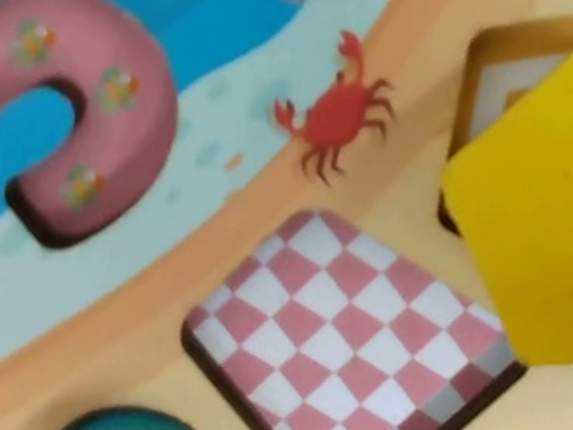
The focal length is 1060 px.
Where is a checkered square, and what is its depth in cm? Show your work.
Location: (341, 343)
Edges: (265, 422), (422, 270)
Size in the image = √((422 − 265)² + (422 − 270)²) = 219 px
Actual size ≈ 2.6 cm
Distance = focal length × actual size / size in the image = 1060 × 2.6 / 219 = 12.6 cm
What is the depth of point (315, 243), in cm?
12.1
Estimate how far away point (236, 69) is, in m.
0.114
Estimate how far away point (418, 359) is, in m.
0.125
